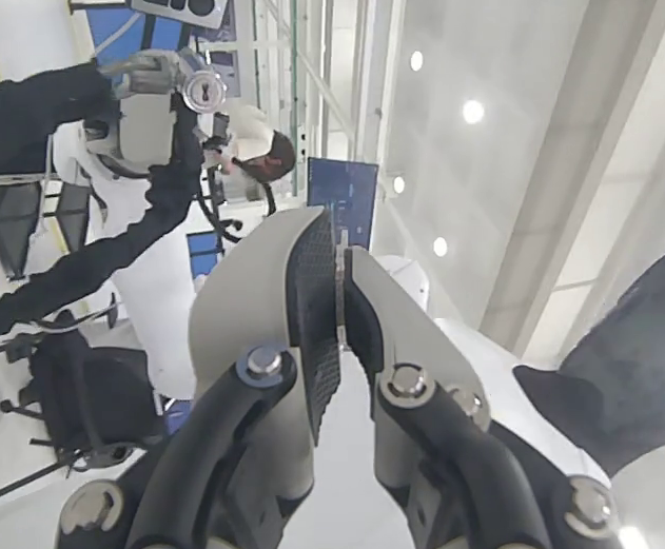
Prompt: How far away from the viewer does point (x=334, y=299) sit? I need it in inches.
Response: 4.7

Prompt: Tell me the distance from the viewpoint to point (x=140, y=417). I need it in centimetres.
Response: 175.7

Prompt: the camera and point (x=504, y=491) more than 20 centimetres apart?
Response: No

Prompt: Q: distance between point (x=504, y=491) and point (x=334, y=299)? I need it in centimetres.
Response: 5.8

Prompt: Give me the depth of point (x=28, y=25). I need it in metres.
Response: 3.239

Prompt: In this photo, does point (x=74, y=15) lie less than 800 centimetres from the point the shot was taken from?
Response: Yes

